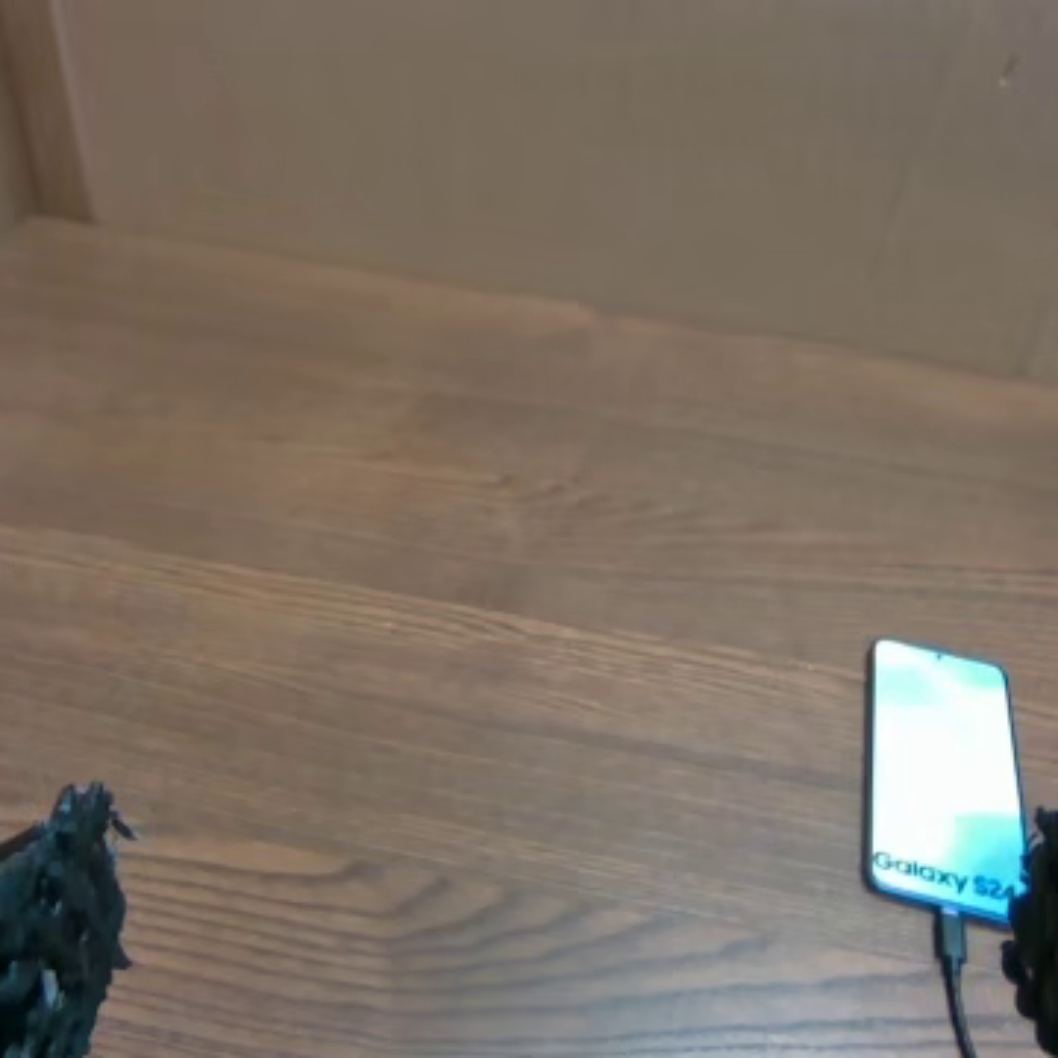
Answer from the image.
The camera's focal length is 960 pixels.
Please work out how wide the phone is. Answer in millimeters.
78 millimeters
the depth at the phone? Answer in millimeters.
500 millimeters
